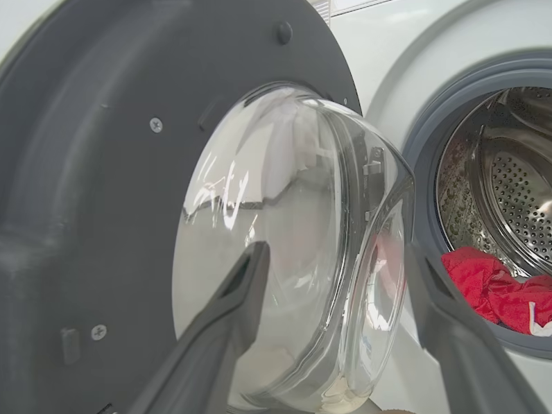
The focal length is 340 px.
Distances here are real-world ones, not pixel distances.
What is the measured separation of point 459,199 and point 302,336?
0.591m

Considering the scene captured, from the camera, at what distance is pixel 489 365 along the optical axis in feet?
0.187

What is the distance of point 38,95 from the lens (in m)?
0.167

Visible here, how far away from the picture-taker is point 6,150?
0.520ft

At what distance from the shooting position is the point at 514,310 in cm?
38.3

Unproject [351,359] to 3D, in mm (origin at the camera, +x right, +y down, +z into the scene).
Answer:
(61, 125, 267)

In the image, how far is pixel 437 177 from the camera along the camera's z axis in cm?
50.9

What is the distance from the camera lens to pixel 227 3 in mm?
223

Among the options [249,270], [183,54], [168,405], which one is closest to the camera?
[168,405]

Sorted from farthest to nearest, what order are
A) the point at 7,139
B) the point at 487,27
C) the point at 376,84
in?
the point at 376,84
the point at 487,27
the point at 7,139

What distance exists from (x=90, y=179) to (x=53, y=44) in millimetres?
65

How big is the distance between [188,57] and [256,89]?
0.191 ft

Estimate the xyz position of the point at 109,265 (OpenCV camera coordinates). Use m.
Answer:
(-0.080, 0.028, 0.174)

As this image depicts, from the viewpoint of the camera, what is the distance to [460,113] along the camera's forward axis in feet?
1.360

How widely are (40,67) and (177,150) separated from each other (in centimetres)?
6.8

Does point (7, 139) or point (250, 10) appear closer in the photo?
point (7, 139)

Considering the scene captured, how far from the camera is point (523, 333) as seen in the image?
35.3 cm

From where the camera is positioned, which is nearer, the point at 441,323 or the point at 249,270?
the point at 441,323

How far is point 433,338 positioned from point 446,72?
1.292 feet

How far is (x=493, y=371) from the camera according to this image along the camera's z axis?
0.056 meters

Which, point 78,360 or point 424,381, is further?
point 424,381

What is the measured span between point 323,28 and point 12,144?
265 millimetres

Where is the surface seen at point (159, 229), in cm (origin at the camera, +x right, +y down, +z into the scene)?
(-6.4, 1.3, 19.7)
